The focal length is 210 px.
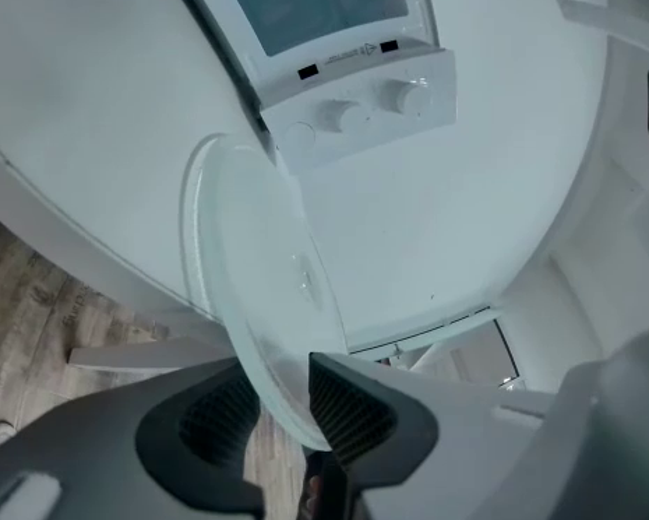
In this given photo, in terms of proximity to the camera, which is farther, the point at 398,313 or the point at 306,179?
the point at 398,313

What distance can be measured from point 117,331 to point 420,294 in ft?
5.74

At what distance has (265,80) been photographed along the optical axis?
187 millimetres

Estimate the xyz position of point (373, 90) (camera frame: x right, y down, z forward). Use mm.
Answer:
(60, -184, 193)

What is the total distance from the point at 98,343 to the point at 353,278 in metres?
1.20

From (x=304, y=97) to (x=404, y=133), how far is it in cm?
13.2

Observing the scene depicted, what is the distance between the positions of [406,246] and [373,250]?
0.18m

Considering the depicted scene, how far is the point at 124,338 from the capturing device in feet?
1.82

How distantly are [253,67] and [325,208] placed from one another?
61.0 centimetres

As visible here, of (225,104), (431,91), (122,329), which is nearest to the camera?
(225,104)

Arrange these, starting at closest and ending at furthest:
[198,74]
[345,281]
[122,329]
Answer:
[198,74] → [122,329] → [345,281]

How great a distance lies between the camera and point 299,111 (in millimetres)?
200

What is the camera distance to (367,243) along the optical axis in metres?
0.97

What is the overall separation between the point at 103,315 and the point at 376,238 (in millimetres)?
1152

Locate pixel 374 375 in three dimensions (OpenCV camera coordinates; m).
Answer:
(0.021, 0.046, 0.079)

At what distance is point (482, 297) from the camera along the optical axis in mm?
1900

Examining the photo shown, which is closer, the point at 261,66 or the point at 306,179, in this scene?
the point at 261,66

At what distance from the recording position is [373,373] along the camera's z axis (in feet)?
0.26

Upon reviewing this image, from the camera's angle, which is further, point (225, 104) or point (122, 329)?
point (122, 329)

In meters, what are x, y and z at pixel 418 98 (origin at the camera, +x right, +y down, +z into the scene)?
(0.112, -0.178, 0.197)

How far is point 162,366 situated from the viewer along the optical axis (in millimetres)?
246

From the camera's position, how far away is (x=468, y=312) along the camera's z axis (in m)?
2.17

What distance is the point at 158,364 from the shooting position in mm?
251
